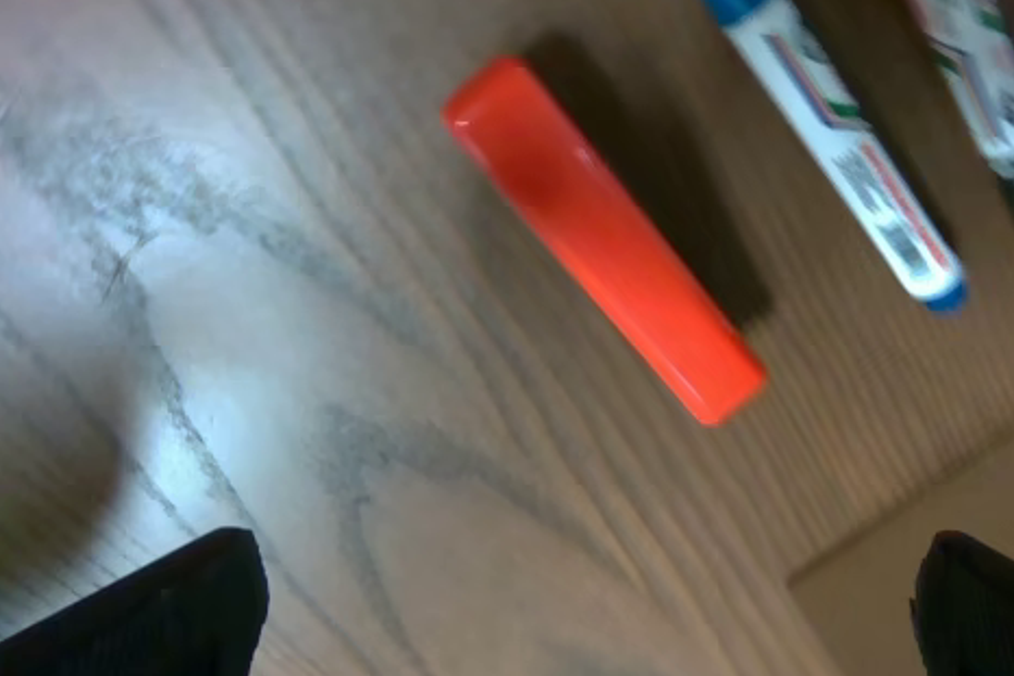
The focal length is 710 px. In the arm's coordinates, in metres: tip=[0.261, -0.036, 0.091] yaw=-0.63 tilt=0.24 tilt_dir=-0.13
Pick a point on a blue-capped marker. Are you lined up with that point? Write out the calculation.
Blue-capped marker: pixel (756, 11)
Going straight down, the gripper lands at: (499, 316)
Gap right in the image: about 0.060 m
Gap up in the image: about 0.077 m
Image right, in the arm's axes = (cos(yaw), sin(yaw)) = (cos(-0.63), sin(-0.63)) = (0.808, -0.589)
Image up, in the arm's axes = (-sin(yaw), cos(yaw)) = (0.589, 0.808)
Move = gap right * image right + gap up * image up = 0.060 * (0.808, -0.589) + 0.077 * (0.589, 0.808) = (0.094, 0.027) m
Goal = tip + move = (0.261, -0.036) + (0.094, 0.027) = (0.355, -0.009) m
Distance to move = sqrt(0.094^2 + 0.027^2) = 0.098 m
Lined up (within 0.02 m)? 0.098 >= 0.02, so no
